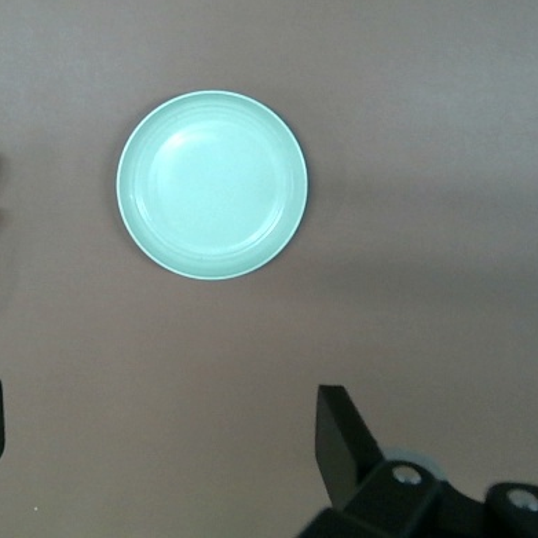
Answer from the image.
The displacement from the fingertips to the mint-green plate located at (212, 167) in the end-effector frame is 3 cm right, 8 cm up and 42 cm forward.
